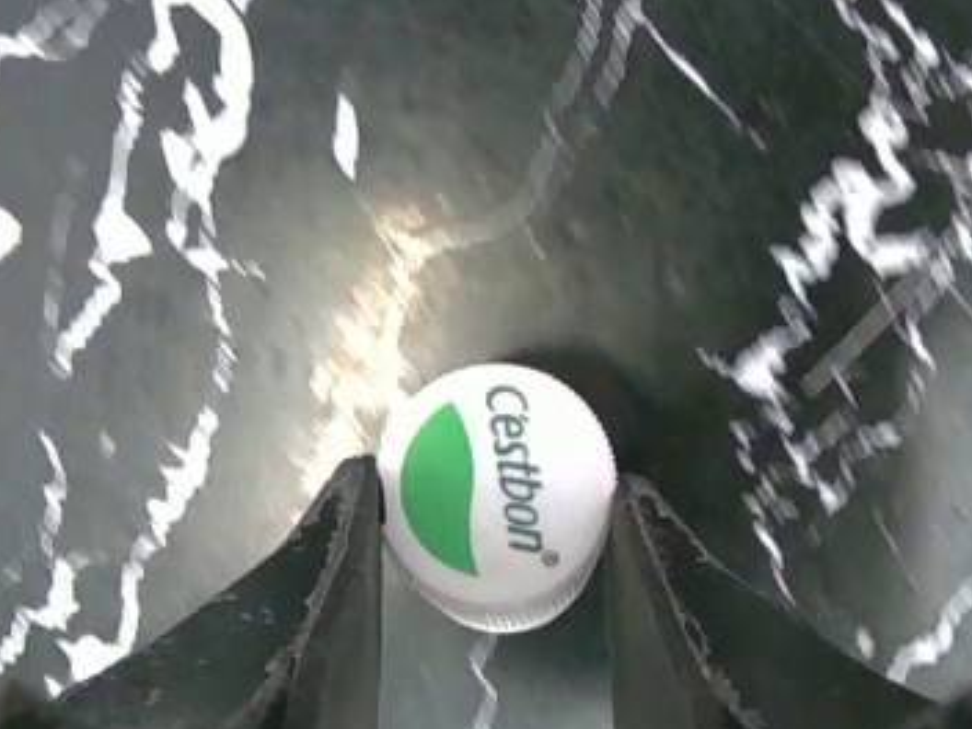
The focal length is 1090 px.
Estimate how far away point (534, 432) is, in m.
0.137
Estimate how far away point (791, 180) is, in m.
0.144
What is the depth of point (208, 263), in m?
0.163
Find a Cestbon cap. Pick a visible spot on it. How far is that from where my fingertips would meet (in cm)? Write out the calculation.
Where the fingertips would meet: pixel (506, 501), depth ≈ 14.9 cm
Cestbon cap: pixel (498, 473), depth ≈ 13.5 cm
Ahead = object depth − fingertip depth = 13.5 − 14.9 = -1.4 cm
Right of the fingertips ≈ -0.1 cm
Down from the fingertips ≈ -0.5 cm
Distance = √(ahead² + right² + down²) = √((-1.4)² + (-0.1)² + (-0.5)²) = 1.5 cm
